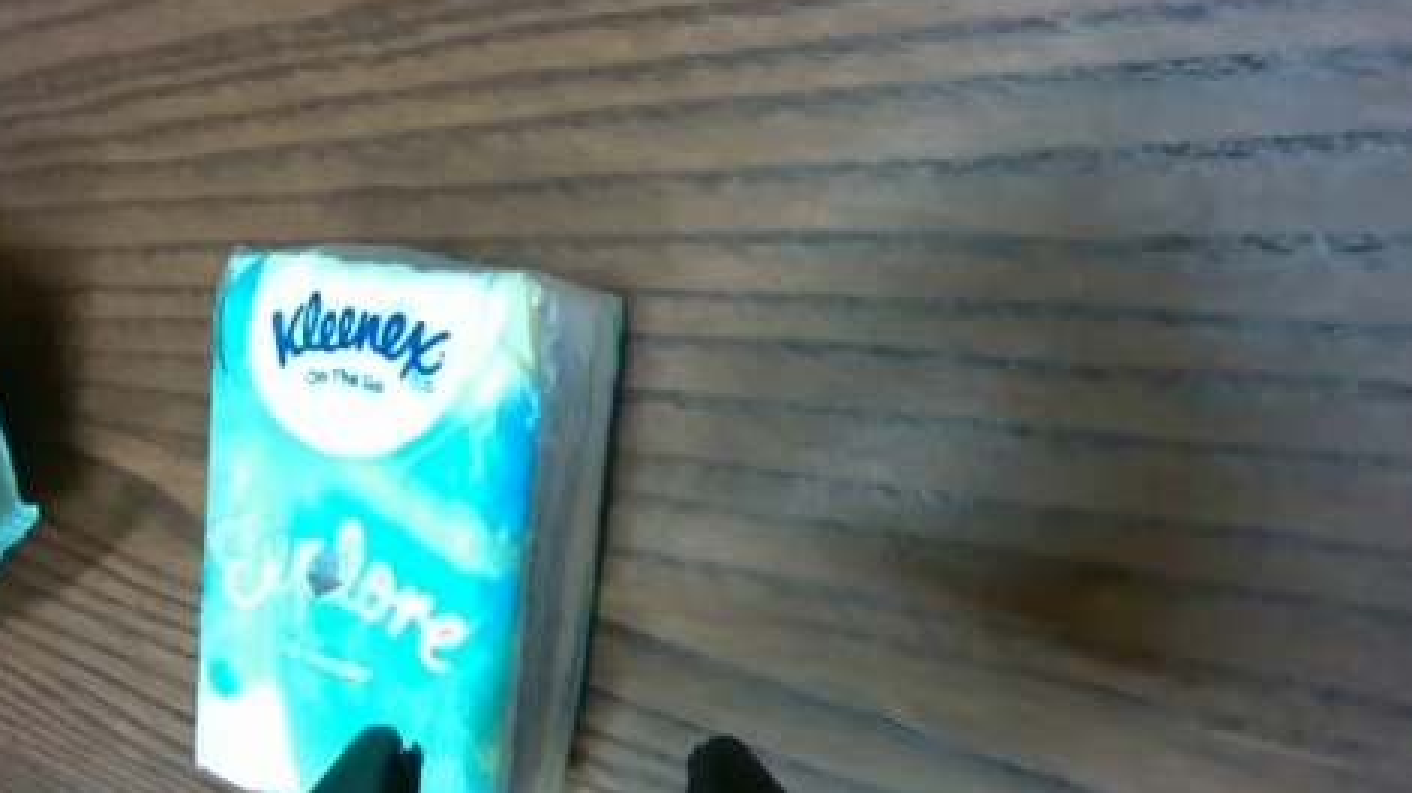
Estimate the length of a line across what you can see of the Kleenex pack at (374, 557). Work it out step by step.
Real size ≈ 5.4 cm
Edges: (207, 539), (593, 581)
Apparent size = √((593 - 207)² + (581 - 539)²) = 388 px
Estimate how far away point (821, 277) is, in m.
0.124
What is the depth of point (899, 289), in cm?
12.0
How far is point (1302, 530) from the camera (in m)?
0.104
